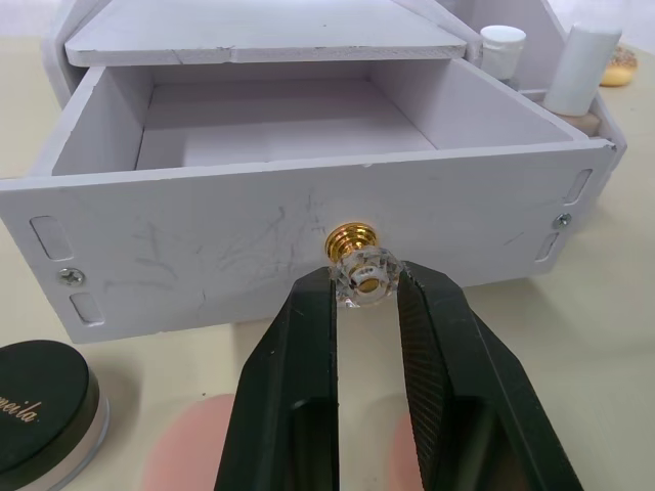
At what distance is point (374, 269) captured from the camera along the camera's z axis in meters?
0.095

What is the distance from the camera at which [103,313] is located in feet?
0.344

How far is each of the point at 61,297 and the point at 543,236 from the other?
5.37 inches

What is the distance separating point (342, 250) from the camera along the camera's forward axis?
10.1 cm

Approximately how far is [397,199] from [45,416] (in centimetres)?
13.5

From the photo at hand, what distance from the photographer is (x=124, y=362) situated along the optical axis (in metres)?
0.175

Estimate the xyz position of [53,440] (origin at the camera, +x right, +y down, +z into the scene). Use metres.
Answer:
(-0.088, 0.066, 0.129)

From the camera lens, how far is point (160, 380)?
0.170 metres

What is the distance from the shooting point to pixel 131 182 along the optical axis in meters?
0.084

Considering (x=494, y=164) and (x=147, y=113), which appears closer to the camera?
(x=494, y=164)

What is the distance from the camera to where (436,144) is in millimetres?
185

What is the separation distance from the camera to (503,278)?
132 mm

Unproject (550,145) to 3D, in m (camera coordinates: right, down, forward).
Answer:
(0.060, -0.025, 0.105)

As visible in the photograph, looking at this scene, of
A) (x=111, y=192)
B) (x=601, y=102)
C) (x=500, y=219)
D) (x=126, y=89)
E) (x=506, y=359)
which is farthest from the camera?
(x=601, y=102)

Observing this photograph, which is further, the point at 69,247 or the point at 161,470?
the point at 161,470

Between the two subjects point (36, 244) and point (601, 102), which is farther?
point (601, 102)

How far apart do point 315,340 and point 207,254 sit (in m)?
0.045

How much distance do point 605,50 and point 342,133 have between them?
0.489 ft

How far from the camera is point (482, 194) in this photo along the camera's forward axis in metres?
0.106

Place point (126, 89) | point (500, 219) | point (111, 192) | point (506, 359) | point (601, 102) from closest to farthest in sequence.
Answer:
point (506, 359) → point (111, 192) → point (500, 219) → point (126, 89) → point (601, 102)

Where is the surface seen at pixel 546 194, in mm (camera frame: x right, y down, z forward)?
(62, -12, 112)

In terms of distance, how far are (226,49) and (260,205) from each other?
0.271 ft

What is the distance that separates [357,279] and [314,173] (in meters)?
0.027
